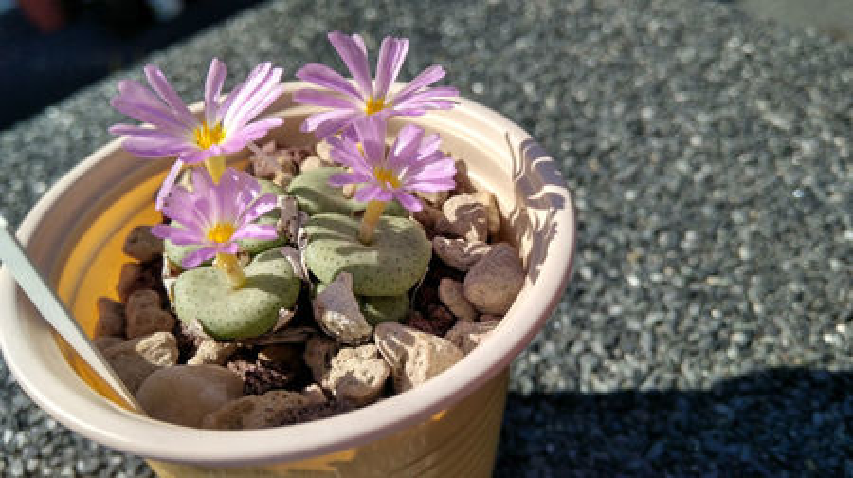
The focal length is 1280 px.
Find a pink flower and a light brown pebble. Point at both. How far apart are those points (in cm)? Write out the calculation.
Pink flower: at (194, 129), depth ~ 17.9 cm
Light brown pebble: at (260, 410), depth ~ 17.8 cm
Offset in the image plane ~ 4.0 cm
Depth offset = 17.9 - 17.8 = 0.1 cm
Straight-line distance = sqrt(offset in the image plane**2 + depth offset**2) = sqrt(4.0**2 + 0.1**2) = 4.0 cm
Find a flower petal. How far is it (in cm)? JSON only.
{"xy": [146, 107], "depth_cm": 17.5}
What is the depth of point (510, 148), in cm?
20.3
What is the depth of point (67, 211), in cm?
20.0
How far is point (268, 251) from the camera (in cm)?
19.4
